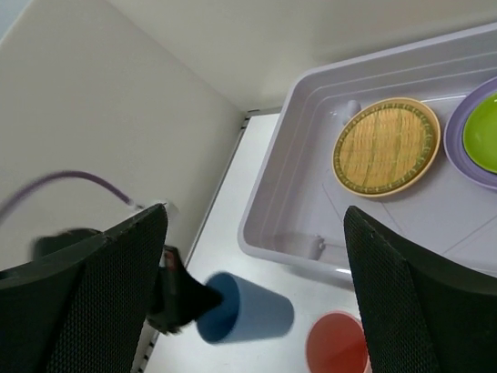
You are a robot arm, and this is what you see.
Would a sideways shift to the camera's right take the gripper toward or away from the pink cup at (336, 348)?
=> toward
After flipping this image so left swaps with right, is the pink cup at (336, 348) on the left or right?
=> left
